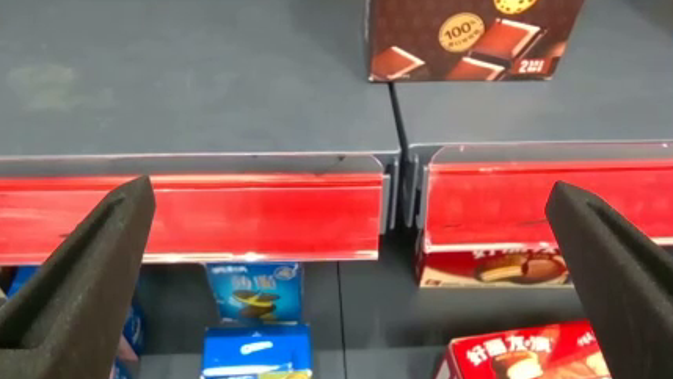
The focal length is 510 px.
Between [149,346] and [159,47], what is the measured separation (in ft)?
1.348

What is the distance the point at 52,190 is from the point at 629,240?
210 millimetres

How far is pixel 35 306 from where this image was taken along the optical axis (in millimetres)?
80

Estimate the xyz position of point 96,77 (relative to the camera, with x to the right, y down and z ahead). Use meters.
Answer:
(-0.118, -0.055, 0.250)

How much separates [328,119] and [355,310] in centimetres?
43.0

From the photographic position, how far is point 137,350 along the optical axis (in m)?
0.553

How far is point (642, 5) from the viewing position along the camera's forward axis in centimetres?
30.1

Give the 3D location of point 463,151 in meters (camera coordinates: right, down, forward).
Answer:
(0.054, -0.016, 0.224)

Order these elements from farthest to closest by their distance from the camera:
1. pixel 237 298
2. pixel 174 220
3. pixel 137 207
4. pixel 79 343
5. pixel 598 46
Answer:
pixel 237 298
pixel 598 46
pixel 174 220
pixel 137 207
pixel 79 343

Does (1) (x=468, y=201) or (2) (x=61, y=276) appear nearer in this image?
(2) (x=61, y=276)

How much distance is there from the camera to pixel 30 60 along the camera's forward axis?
10.15 inches

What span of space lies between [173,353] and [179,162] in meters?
0.414

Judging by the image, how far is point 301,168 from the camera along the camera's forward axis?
0.221 meters

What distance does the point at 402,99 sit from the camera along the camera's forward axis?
0.242 m

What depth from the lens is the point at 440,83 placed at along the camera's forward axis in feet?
0.821

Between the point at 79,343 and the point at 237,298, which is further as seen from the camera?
the point at 237,298

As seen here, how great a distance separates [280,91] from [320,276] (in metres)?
0.434

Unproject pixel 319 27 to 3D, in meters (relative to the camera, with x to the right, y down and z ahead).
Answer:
(-0.010, -0.088, 0.281)

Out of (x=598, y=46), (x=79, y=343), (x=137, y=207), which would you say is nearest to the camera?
(x=79, y=343)

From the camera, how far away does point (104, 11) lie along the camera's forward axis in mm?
287

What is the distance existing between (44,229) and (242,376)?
0.279 meters

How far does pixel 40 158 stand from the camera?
213 mm

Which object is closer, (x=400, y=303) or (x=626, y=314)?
(x=626, y=314)
